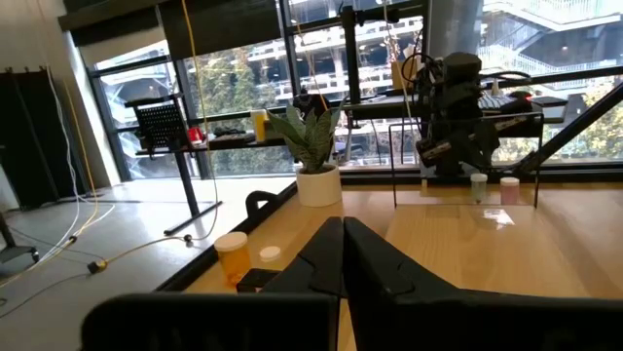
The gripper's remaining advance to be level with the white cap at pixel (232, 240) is 28.4 centimeters.
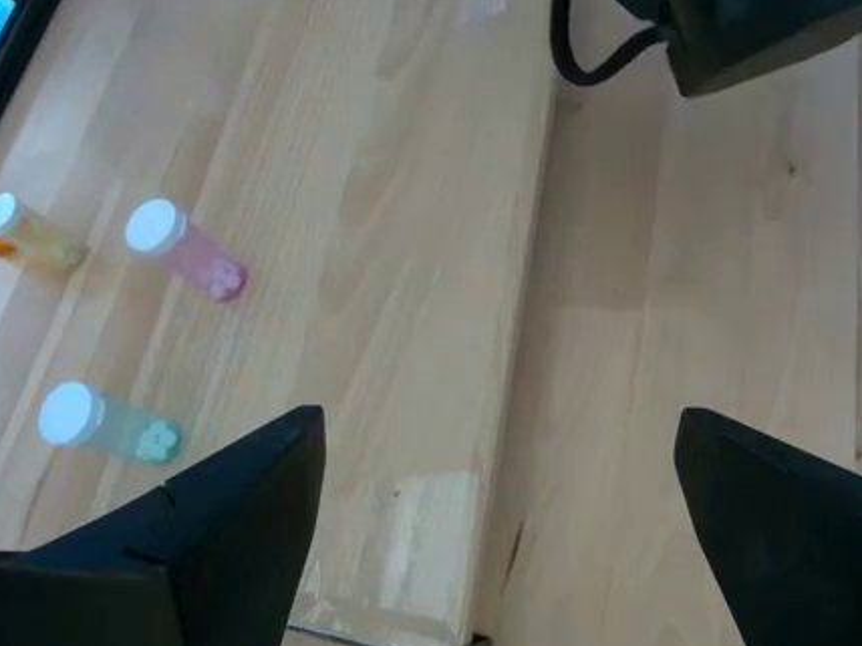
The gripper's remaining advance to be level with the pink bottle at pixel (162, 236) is 19.1 centimeters.
